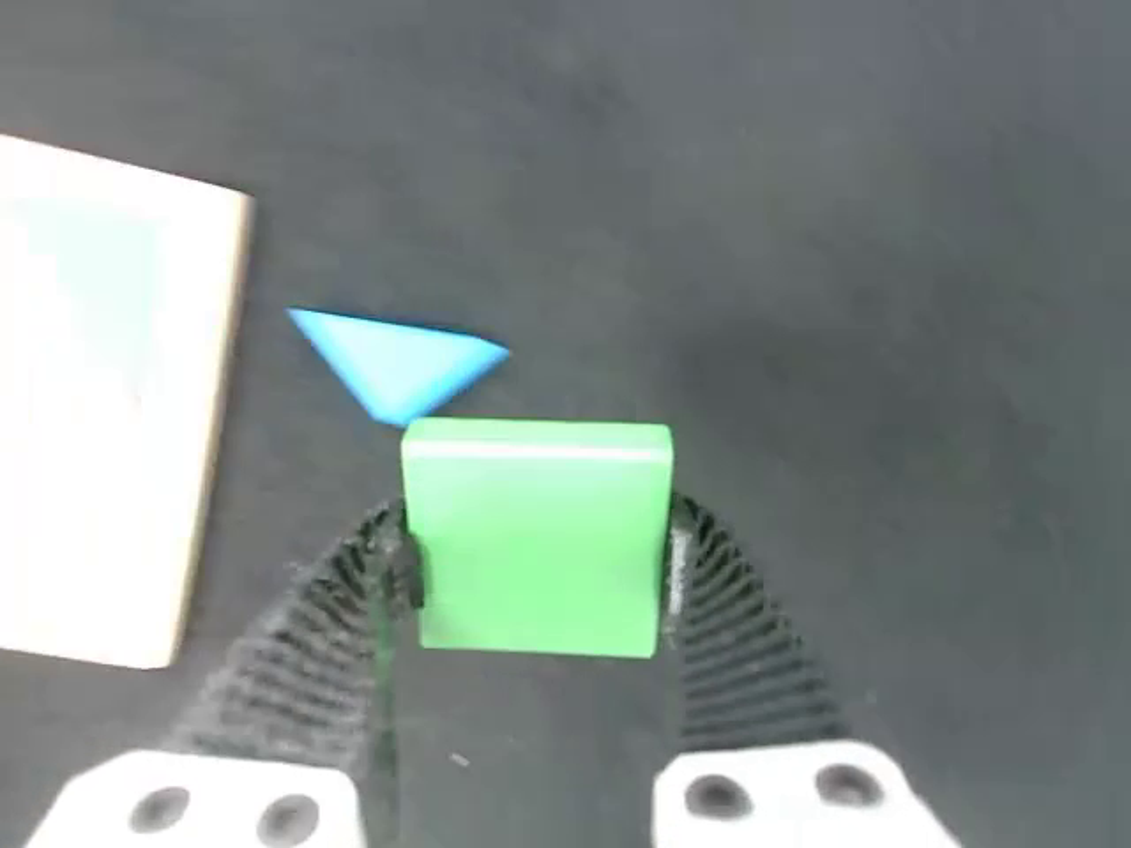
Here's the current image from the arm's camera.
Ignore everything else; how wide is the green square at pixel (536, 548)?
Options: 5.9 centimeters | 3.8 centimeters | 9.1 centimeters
3.8 centimeters
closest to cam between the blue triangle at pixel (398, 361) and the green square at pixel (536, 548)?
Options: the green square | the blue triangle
the green square
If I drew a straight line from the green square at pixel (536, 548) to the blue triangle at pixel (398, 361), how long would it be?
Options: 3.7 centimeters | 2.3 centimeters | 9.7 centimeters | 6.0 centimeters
9.7 centimeters
